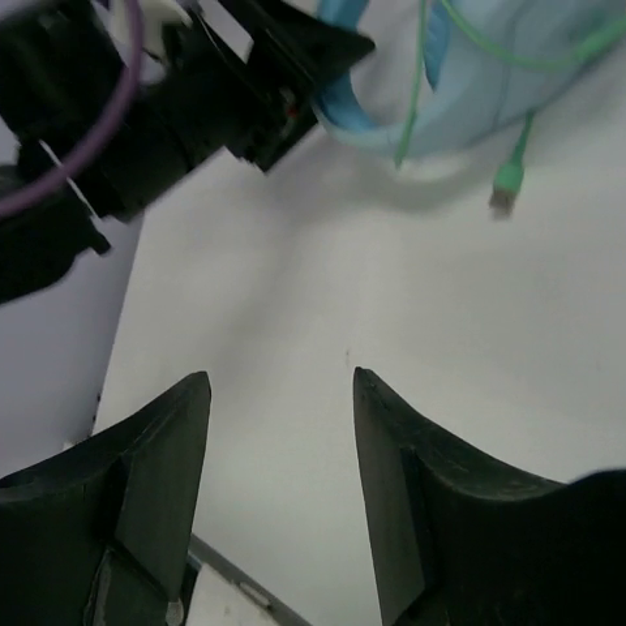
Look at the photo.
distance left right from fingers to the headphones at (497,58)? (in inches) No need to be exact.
4 inches right
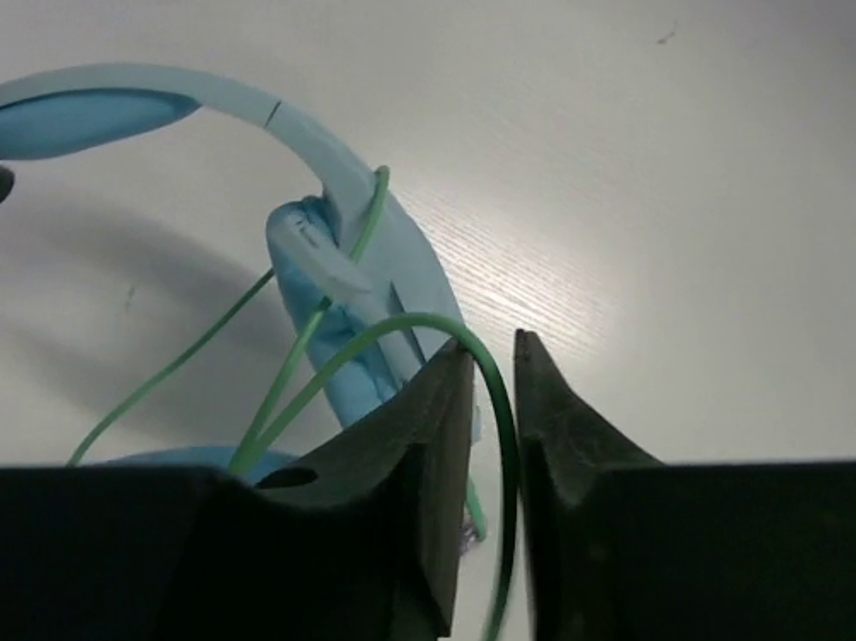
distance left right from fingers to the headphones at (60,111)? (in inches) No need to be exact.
5 inches left
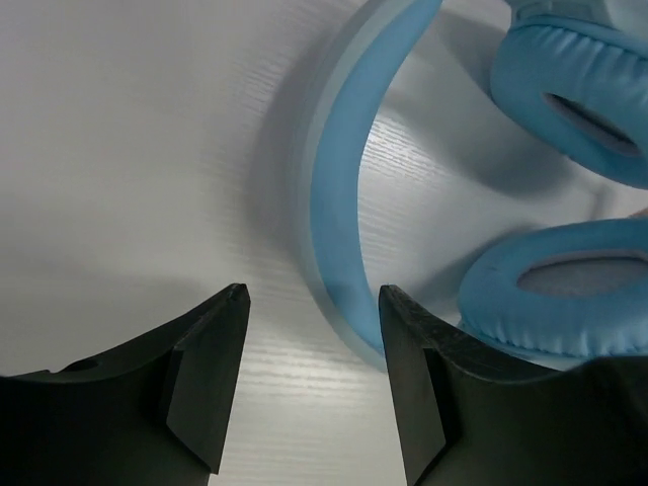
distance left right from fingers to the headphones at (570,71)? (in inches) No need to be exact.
4 inches right
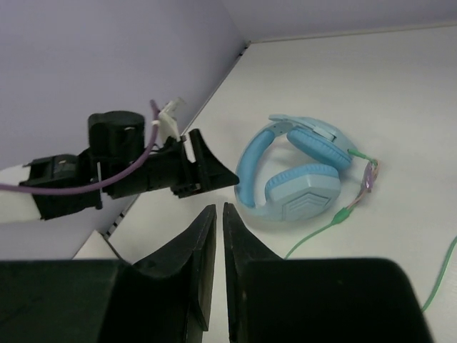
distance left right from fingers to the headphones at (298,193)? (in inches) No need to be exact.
4 inches right
